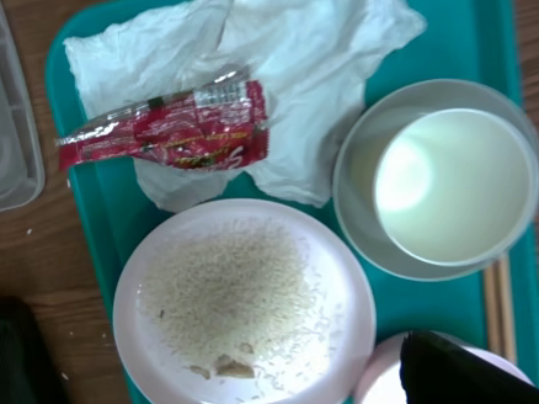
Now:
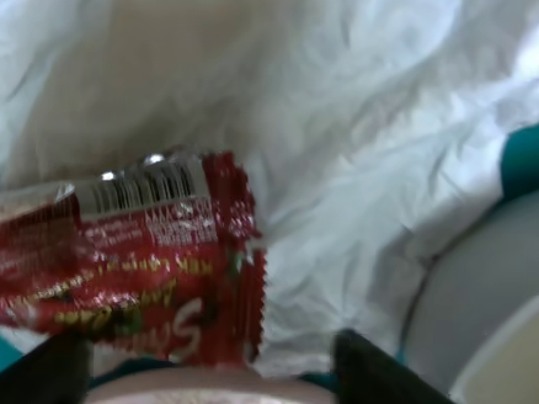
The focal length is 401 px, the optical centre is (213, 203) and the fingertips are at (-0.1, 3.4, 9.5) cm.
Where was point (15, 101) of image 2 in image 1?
[169, 66]
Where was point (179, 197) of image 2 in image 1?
[235, 99]
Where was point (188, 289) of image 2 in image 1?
[236, 144]
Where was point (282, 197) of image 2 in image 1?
[276, 105]
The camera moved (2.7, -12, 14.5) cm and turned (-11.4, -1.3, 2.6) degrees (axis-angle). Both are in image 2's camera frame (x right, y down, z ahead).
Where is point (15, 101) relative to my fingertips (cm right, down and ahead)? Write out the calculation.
Match in image 1: (169, 66)
Lens distortion: small
Corrected for the turn = (169, 66) rotated by (11.4, 1.3, -2.6) degrees = (166, -28)
Parallax in x = 166 - 15 = 151 px
Pixels from centre = 166 - 213 = -47 px
Depth = (focal length * move right - pixels from centre * move ahead) / parallax = (401 * 2.7 - (-47) * 14.5) / 151 = (1082.7 - (-681.5)) / 151 = 1764.2 / 151 = 11.7 cm
Right of the camera = (x - centre x) * depth / focal length = (15 - 213) * 11.7 / 401 = -5.8 cm
Down from the camera = (y - centre y) * depth / focal length = (101 - 203) * 11.7 / 401 = -3.0 cm
Offset = (right, down, depth) - fingertips = (-5.8, -3.0, 11.7) - (-0.1, 3.4, 9.5) = (-5.7, -6.4, 2.2) cm
Is that point where the fingertips would close? no
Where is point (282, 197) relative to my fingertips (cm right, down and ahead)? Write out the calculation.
Match in image 1: (276, 105)
Lens distortion: small
Corrected for the turn = (276, 105) rotated by (11.4, 1.3, -2.6) degrees = (284, 11)
Parallax in y = 11 - 197 = -186 px
Pixels from centre = 11 - 203 = -192 px
Depth = (focal length * move down - pixels from centre * move ahead) / parallax = (401 * (-12) - (-192) * 14.5) / (-186) = (-4812 - (-2784)) / (-186) = -2028 / (-186) = 10.9 cm
Right of the camera = (x - centre x) * depth / focal length = (282 - 213) * 10.9 / 401 = 1.9 cm
Down from the camera = (y - centre y) * depth / focal length = (197 - 203) * 10.9 / 401 = -0.2 cm
Offset = (right, down, depth) - fingertips = (1.9, -0.2, 10.9) - (-0.1, 3.4, 9.5) = (2.0, -3.6, 1.4) cm
Is that point where the fingertips would close? no
